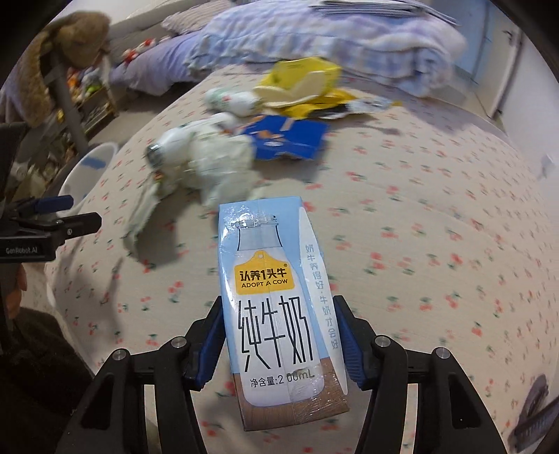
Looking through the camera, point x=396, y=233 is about 16.8 centimetres away.
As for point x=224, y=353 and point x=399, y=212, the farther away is point x=399, y=212.
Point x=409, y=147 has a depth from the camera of 21.5 centimetres.
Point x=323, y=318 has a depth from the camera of 9.0 centimetres.
